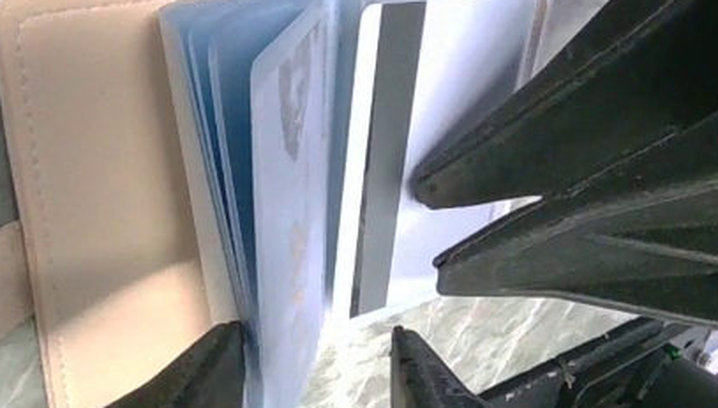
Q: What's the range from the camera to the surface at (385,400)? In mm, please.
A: 271 millimetres
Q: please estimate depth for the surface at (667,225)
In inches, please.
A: 6.5 inches
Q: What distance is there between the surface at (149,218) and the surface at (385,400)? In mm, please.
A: 137 millimetres
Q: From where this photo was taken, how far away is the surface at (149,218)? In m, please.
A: 0.165 metres
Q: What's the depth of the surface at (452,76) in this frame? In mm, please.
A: 193 millimetres
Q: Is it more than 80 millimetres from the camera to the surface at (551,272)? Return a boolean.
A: true
